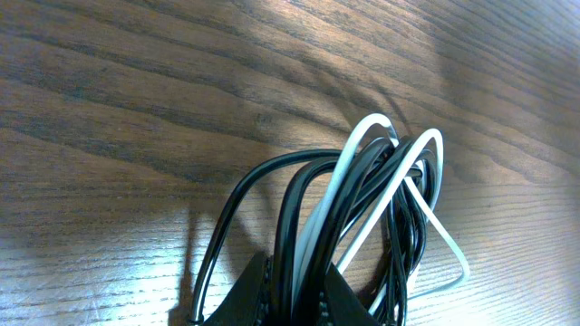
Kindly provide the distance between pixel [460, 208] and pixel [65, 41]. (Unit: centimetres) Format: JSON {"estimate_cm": 22.6}
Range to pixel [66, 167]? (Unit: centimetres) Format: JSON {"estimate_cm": 9.5}
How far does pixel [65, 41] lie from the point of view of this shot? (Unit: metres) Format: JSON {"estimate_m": 0.092}
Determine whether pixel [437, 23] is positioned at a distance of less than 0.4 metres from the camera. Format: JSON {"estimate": true}
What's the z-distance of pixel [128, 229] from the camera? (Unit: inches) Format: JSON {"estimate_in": 4.1}
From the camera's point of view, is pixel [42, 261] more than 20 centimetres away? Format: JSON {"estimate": false}
